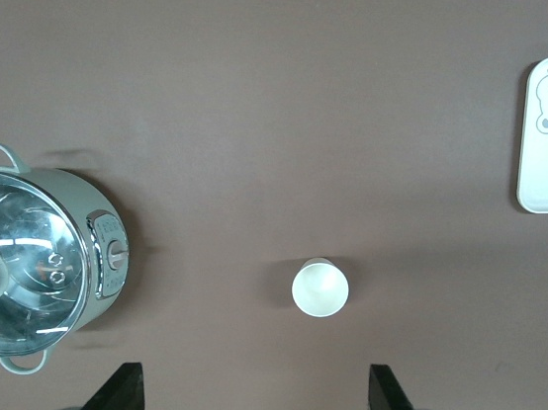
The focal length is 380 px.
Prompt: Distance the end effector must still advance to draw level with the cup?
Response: Roughly 35.2cm

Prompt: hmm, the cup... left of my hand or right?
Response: Right

